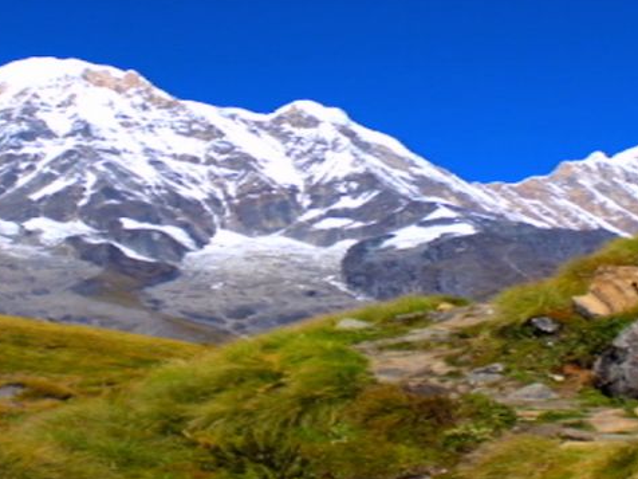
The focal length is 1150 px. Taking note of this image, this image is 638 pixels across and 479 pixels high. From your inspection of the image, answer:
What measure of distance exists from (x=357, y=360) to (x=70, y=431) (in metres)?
5.32

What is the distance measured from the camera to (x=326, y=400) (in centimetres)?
1606

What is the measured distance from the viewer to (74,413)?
54.9 ft

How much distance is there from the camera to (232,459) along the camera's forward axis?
49.1ft

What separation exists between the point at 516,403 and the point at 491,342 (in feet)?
11.7

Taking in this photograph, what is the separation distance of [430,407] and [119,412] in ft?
14.8

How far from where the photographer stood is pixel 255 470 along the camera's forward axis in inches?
569

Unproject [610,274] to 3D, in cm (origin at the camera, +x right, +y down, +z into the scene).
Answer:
(554, 66, 2165)

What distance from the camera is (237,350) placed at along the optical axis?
19698mm

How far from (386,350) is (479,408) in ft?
17.4

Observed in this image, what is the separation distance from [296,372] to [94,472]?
482 cm

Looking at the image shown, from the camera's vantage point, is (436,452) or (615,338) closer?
(436,452)

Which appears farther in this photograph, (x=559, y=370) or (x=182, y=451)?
(x=559, y=370)

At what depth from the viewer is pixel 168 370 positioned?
1891 cm

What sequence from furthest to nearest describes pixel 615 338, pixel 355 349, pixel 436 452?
pixel 355 349 > pixel 615 338 > pixel 436 452

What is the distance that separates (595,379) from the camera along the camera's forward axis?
58.1 ft

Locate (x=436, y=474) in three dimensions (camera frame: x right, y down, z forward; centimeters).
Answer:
(137, 271, 1332)

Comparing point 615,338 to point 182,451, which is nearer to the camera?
point 182,451

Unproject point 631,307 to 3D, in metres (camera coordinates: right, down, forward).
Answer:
(5.36, 1.17, 19.52)

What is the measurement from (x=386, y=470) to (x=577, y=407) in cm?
404

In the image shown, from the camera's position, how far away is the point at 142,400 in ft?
56.6

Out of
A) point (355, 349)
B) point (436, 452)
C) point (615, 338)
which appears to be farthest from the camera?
point (355, 349)

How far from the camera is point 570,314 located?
68.5 ft
